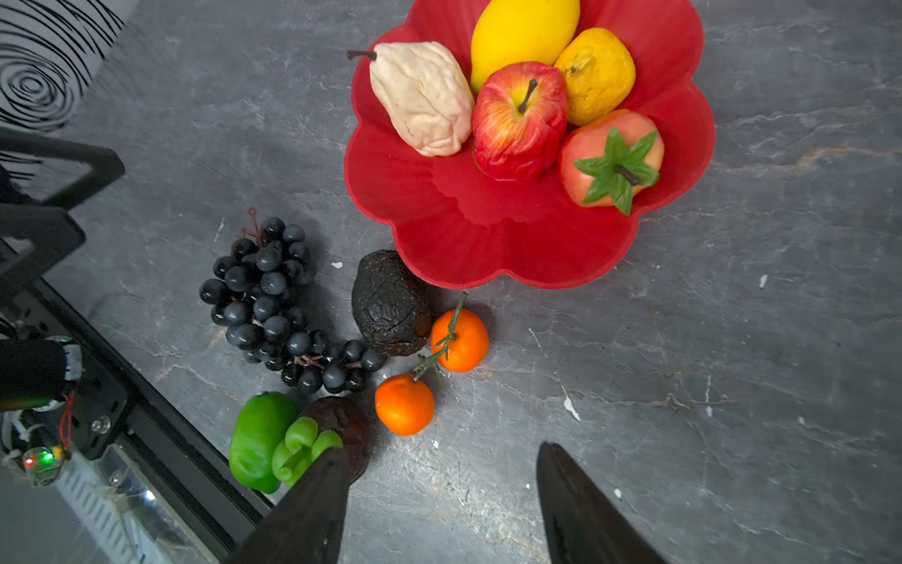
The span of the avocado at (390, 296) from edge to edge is 5.5 centimetres.
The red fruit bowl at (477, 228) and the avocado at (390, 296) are 9.3 centimetres apart.
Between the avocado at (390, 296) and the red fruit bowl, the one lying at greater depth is the red fruit bowl.
